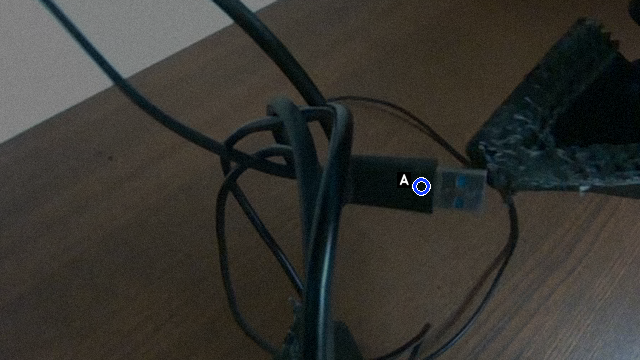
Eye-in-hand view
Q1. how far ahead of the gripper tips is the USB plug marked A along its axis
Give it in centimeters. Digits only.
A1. 3.7

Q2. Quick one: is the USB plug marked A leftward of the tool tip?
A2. no

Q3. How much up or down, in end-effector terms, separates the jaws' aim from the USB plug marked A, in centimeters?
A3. up 1.8

